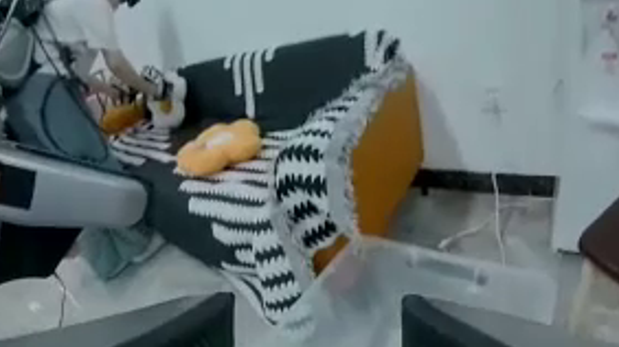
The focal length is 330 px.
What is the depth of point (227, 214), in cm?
82.1
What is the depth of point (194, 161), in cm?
98.3
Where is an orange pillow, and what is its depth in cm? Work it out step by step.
Location: (222, 148)
Edge pixels: (178, 164), (258, 132)
Span in pixels = √((258 − 178)² + (164 − 132)²) = 86 px
Physical span ≈ 27.1 cm
Distance from the camera = focal length × physical span ÷ span in pixels = 330 × 27.1 ÷ 86 = 104.0 cm
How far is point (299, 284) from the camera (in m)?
0.684
